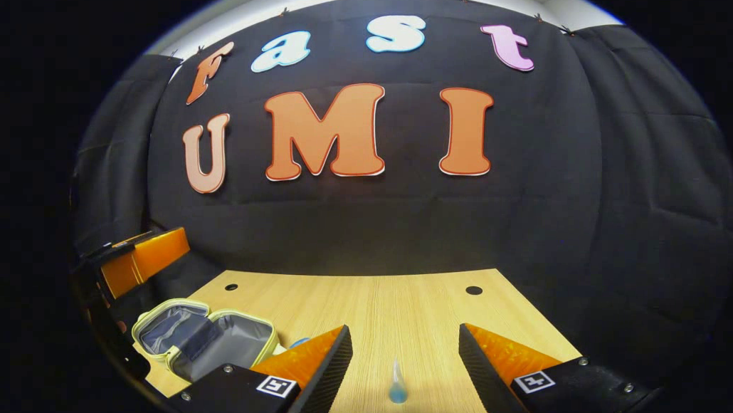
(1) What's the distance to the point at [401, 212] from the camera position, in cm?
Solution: 68.1
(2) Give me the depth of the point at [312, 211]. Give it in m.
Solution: 0.704
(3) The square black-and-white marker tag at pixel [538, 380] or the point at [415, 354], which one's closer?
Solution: square black-and-white marker tag at pixel [538, 380]
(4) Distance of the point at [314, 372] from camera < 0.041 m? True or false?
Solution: False.
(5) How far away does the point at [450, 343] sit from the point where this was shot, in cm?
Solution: 37.1
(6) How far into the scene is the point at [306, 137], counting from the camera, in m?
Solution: 0.641
